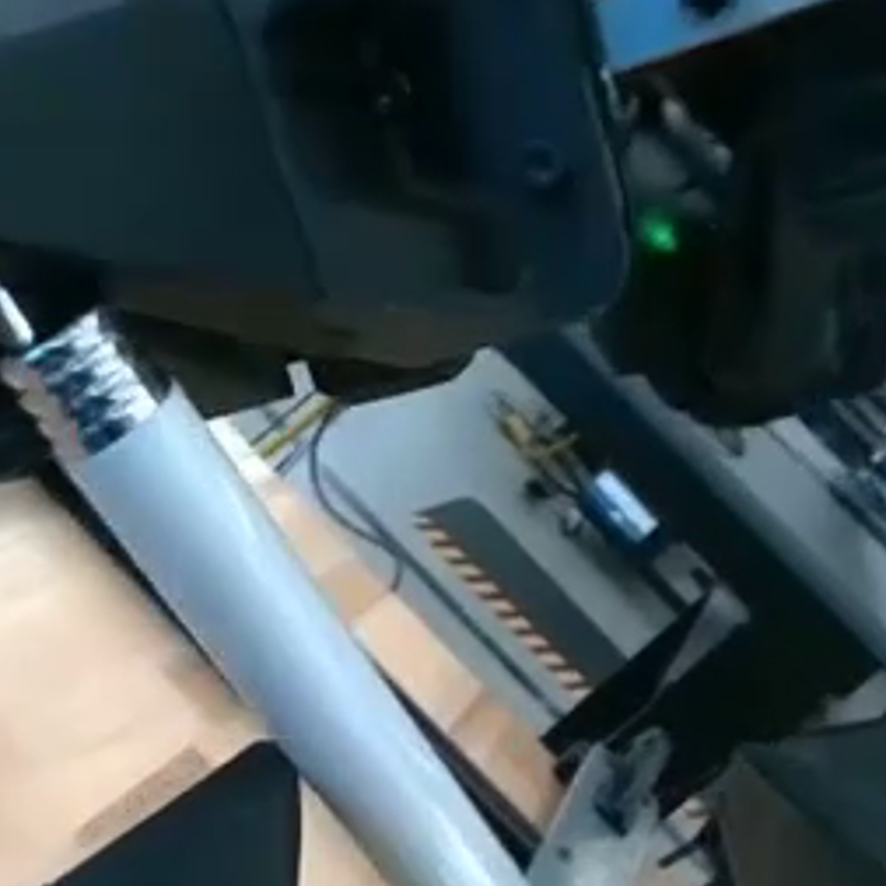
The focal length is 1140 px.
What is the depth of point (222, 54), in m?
0.091
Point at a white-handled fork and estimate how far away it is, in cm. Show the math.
Position in the image: (302, 684)
Edge pixels: (244, 703), (344, 627)
Apparent size = sqrt((344 - 244)**2 + (703 - 627)**2) = 126 px
Physical size ~ 1.0 cm
Depth = focal length * physical size / apparent size = 1140 * 1.0 / 126 = 9.0 cm
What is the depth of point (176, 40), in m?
0.088
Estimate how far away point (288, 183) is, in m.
0.097
